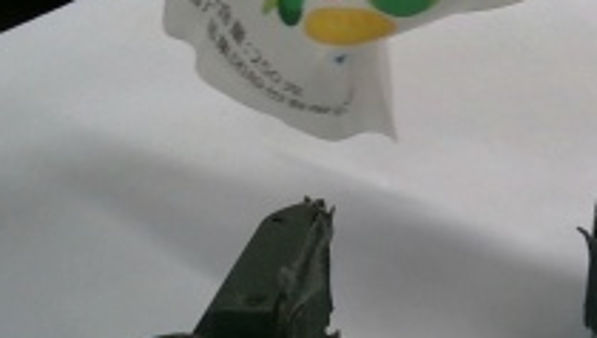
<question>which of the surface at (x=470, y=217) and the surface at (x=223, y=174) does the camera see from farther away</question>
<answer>surface at (x=223, y=174)</answer>
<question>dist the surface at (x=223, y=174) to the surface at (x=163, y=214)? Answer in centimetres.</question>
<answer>2.8</answer>
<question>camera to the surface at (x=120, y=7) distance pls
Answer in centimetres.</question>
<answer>42.3</answer>
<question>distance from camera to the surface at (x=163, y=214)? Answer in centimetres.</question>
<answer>23.9</answer>
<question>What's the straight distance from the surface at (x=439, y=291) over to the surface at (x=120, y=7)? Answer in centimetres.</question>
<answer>31.9</answer>
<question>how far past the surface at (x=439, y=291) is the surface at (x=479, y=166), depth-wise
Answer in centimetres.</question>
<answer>4.2</answer>
